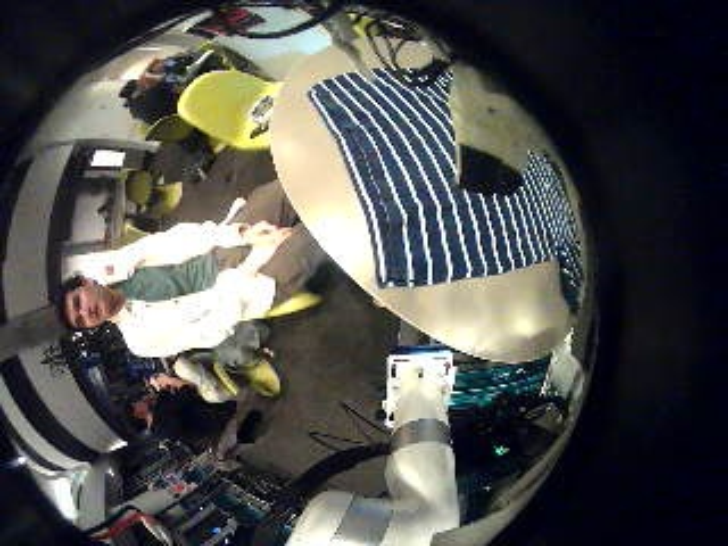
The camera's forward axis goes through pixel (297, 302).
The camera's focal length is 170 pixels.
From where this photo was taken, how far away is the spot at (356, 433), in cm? Approximately 116.4 centimetres
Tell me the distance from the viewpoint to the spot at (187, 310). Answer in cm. Approximately 53.8 centimetres
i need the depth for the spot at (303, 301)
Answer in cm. Approximately 70.8 centimetres
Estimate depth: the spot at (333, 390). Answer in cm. Approximately 121.4 centimetres
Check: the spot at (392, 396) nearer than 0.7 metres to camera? Yes
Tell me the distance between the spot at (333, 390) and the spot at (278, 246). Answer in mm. Approximately 1147 millimetres
